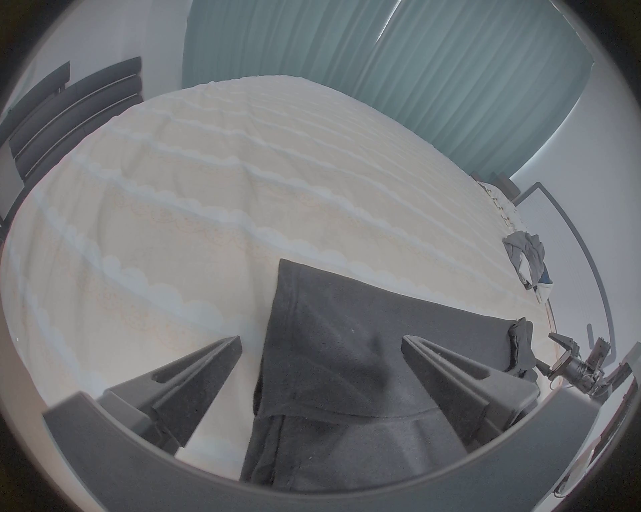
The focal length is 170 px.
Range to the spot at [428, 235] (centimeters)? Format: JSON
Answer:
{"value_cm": 23.8}
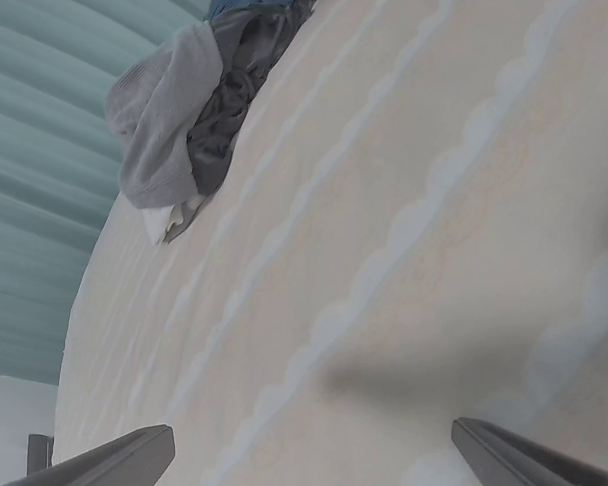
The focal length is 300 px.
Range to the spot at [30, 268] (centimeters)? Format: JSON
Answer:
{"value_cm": 142.8}
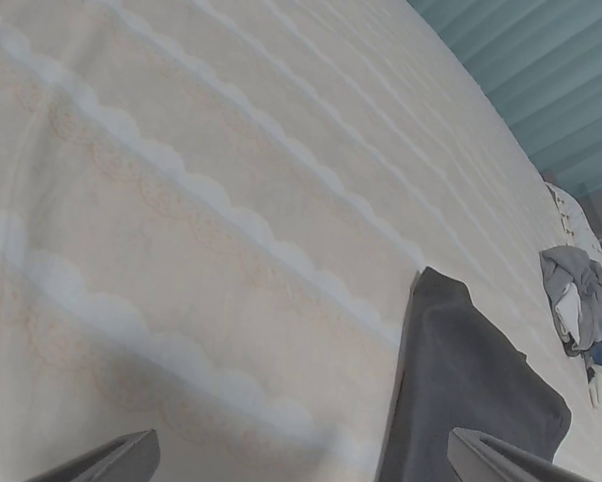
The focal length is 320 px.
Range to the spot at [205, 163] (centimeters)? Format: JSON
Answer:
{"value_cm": 16.4}
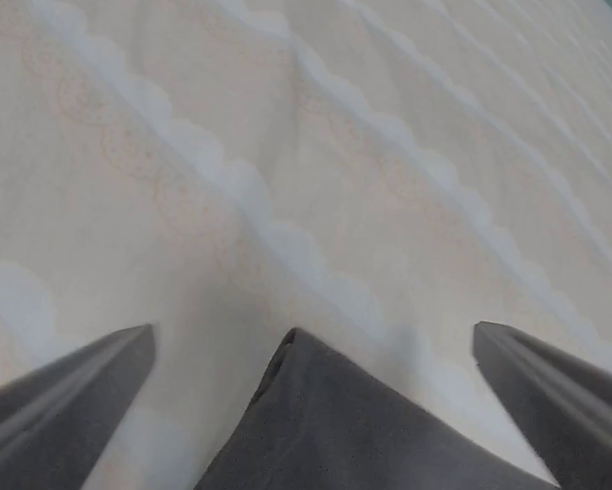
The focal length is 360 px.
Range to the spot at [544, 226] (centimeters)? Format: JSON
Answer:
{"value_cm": 19.2}
